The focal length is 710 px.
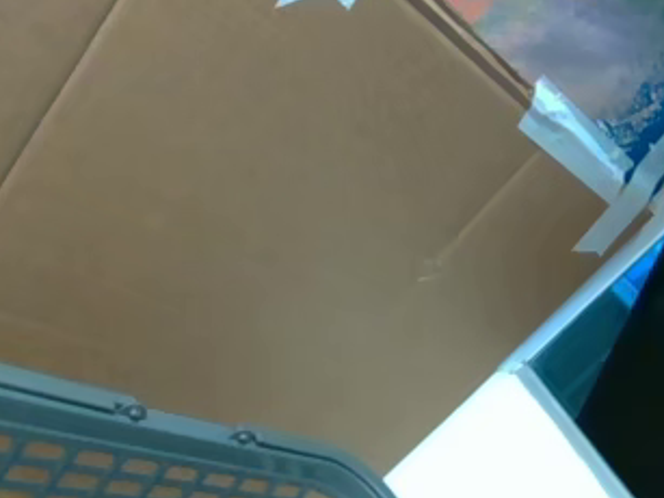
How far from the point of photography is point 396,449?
87.0cm

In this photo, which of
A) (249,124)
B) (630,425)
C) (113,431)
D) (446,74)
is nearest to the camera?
(113,431)

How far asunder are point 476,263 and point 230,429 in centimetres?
31.5

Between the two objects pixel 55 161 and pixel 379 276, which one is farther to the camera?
pixel 379 276

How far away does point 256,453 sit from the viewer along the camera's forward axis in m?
0.530

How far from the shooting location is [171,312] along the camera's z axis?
0.590 metres

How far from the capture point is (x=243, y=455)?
0.524 meters

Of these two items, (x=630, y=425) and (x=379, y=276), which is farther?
(x=630, y=425)

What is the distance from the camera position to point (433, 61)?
543 millimetres

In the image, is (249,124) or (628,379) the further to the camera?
(628,379)

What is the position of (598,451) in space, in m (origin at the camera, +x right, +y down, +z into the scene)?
(0.297, 0.226, 0.770)

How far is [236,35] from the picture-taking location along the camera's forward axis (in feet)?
1.540

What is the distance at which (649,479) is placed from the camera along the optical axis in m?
0.725

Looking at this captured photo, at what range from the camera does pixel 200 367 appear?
64.2 centimetres

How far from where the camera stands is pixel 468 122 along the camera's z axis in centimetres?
59.2

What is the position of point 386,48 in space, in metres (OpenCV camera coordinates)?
(0.039, -0.143, 0.519)

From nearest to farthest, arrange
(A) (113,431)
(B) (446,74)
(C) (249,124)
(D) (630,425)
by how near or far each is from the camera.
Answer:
(A) (113,431), (C) (249,124), (B) (446,74), (D) (630,425)

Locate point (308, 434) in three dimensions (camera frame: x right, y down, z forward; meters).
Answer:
(-0.027, 0.208, 0.775)

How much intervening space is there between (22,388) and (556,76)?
47.9 centimetres

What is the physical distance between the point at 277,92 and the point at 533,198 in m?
0.295

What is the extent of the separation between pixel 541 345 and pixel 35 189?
607 mm

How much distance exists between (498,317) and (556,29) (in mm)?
325

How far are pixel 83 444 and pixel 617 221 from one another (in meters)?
0.583
